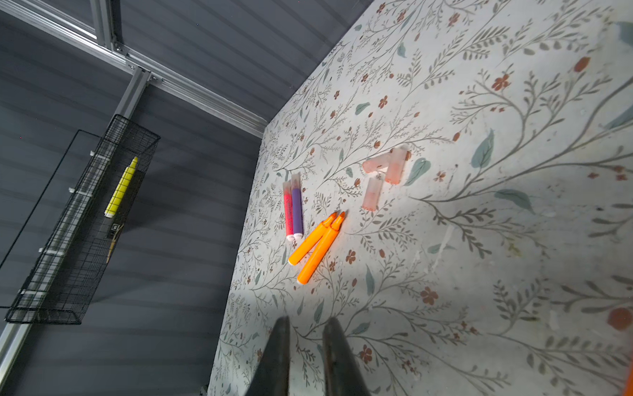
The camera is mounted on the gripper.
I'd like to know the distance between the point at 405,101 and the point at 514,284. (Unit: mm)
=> 213
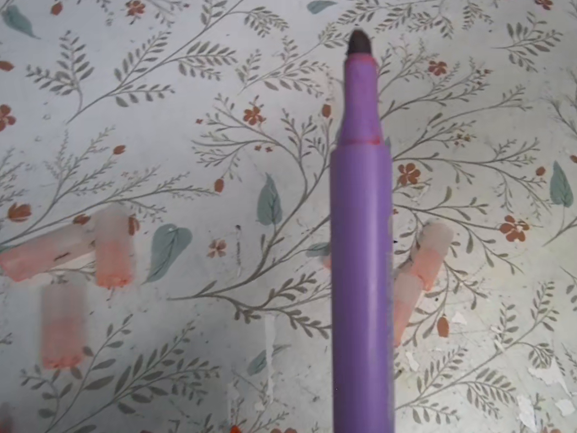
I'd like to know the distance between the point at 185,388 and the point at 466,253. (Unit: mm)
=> 170
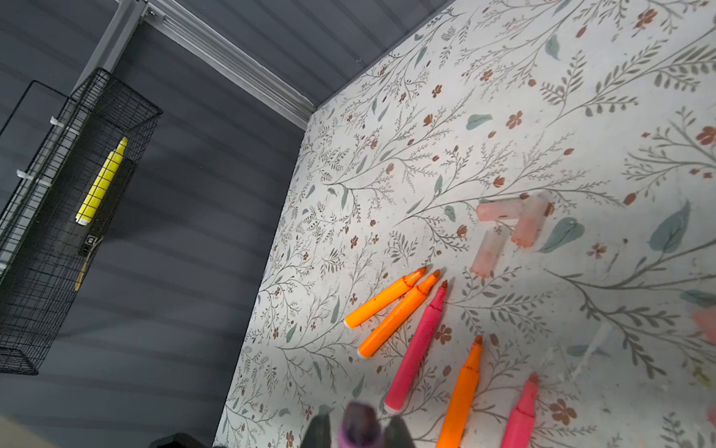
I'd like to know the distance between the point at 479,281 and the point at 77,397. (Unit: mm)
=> 624
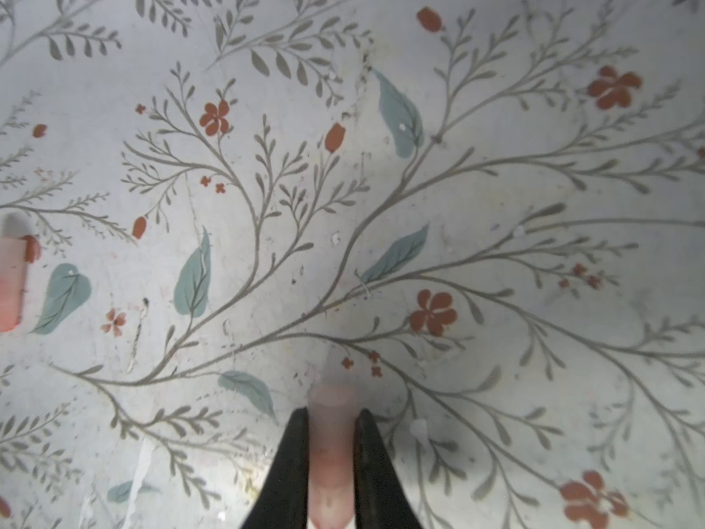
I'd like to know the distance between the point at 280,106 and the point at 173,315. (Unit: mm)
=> 86
